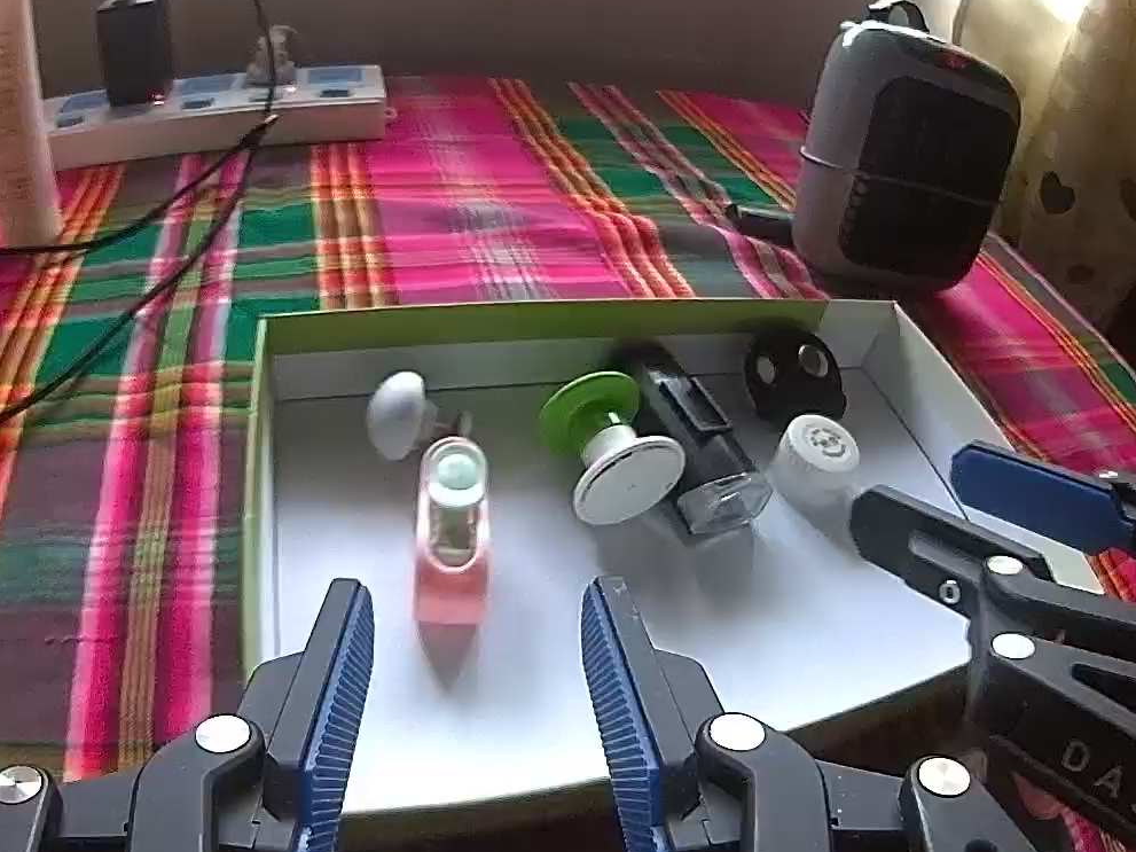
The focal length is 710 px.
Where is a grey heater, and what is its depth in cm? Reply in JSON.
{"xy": [907, 156], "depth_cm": 26.9}
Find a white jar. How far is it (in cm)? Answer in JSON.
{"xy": [817, 456], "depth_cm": 20.5}
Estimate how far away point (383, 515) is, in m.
0.199
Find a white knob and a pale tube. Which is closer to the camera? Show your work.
White knob: at (399, 414), depth: about 20.0 cm
Pale tube: at (7, 99), depth: about 24.0 cm
Depths: 20.0 < 24.0
Closer: white knob
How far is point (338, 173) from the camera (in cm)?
35.1
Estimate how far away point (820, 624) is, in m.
0.183
